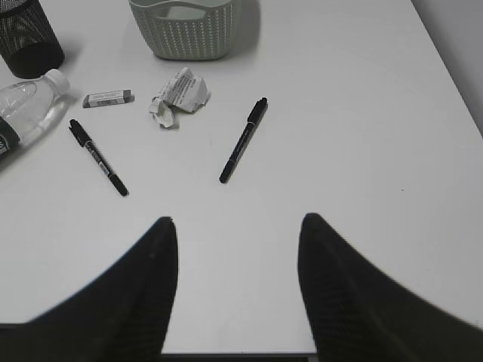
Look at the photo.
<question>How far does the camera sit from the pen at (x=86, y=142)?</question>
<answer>It's about 440 mm away.</answer>
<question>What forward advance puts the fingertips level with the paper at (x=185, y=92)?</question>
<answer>I'd say 364 mm.</answer>
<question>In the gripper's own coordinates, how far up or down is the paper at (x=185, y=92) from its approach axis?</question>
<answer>Shift 33 mm down.</answer>
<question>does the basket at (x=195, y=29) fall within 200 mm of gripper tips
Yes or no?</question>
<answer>No.</answer>
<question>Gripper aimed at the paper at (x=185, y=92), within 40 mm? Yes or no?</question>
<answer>No.</answer>
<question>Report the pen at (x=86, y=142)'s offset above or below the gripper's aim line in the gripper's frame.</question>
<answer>It's 82 mm down in the gripper's frame.</answer>
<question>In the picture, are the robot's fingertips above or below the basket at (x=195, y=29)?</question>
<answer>The robot's fingertips appear below the basket at (x=195, y=29) in the picture.</answer>
